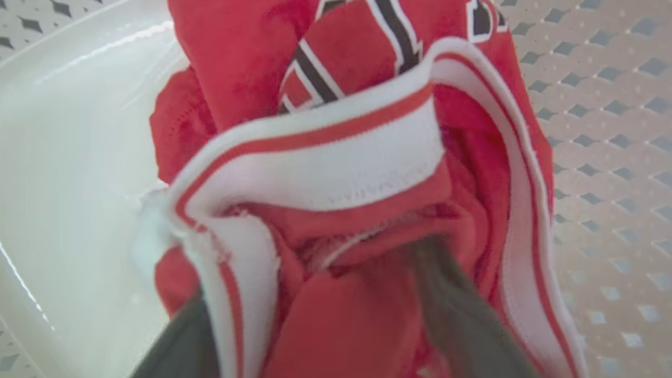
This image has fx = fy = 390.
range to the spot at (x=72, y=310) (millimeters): 192
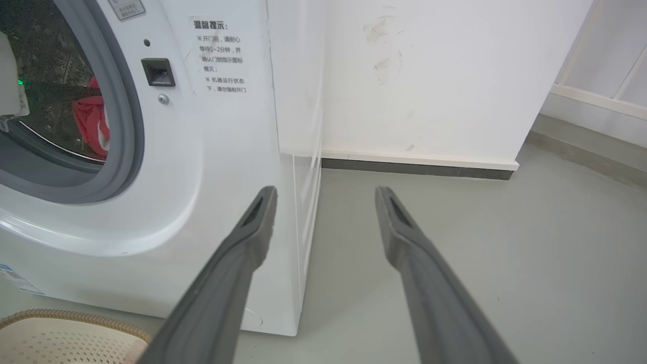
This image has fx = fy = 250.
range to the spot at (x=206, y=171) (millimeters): 233
